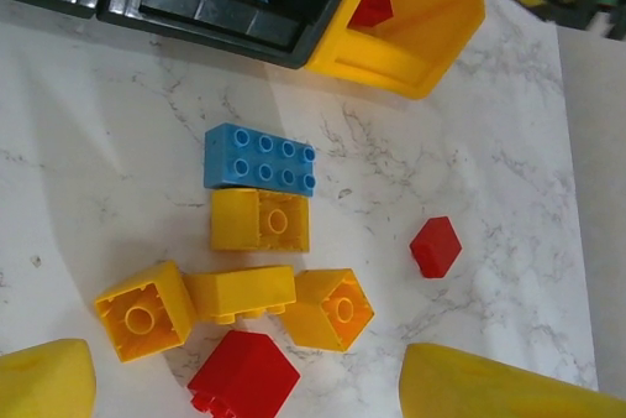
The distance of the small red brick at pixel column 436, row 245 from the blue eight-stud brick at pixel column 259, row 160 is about 174 mm.
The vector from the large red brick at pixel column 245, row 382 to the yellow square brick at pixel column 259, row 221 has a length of 82 mm.
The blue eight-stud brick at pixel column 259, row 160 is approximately 30 mm in width.
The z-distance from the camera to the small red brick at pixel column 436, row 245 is 358 mm.
